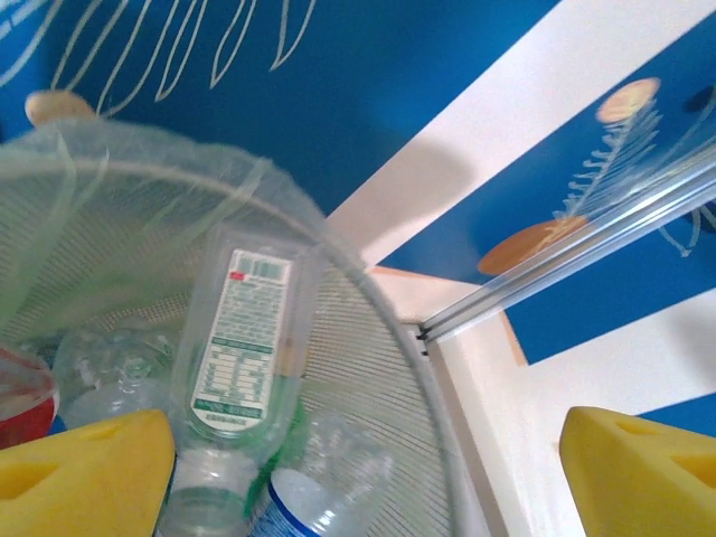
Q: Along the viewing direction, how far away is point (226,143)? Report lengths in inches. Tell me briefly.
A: It's 12.3 in away.
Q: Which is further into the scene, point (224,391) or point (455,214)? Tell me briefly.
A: That would be point (455,214).
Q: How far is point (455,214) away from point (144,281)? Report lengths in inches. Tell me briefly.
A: roughly 13.4 in
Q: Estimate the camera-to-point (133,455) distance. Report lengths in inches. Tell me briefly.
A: About 3.2 in.
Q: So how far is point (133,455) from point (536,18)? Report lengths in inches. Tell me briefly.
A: Just about 13.1 in.
